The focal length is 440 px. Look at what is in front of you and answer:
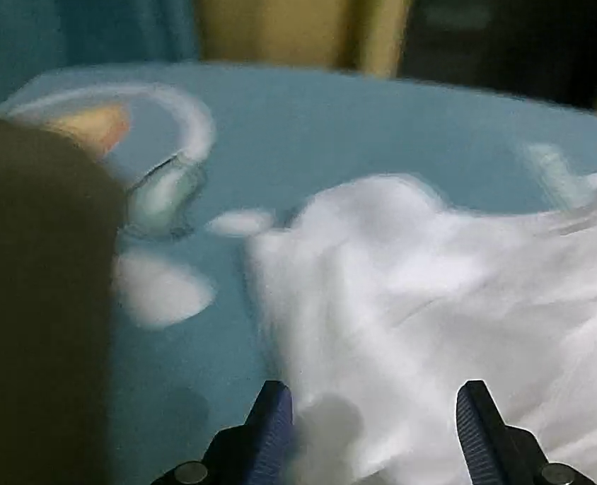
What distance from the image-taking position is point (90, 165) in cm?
22.2

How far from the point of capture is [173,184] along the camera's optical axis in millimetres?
304

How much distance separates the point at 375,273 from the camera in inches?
9.24

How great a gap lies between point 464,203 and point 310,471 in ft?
0.743

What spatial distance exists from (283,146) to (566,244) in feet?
0.753

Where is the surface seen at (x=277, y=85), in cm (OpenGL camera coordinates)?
(-2.6, 16.8, -44.7)

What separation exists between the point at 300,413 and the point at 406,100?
367mm

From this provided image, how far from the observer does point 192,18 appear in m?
0.485

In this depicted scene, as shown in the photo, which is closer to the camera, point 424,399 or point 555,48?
point 424,399

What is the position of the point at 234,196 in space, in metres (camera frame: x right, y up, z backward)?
(-0.044, 0.032, -0.298)

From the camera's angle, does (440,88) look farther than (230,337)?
Yes

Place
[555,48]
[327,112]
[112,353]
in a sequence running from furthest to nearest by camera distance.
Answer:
[555,48] > [327,112] > [112,353]

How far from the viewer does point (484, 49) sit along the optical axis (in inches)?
40.63

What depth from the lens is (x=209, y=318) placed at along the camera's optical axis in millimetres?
218

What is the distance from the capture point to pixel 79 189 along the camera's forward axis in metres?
0.208

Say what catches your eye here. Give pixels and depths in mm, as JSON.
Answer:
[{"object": "teal cartoon-print cover", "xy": [351, 133], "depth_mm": 377}, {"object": "crumpled white garment", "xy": [521, 337], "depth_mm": 208}]

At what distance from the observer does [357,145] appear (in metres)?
0.362

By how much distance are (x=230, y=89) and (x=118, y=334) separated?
303 millimetres
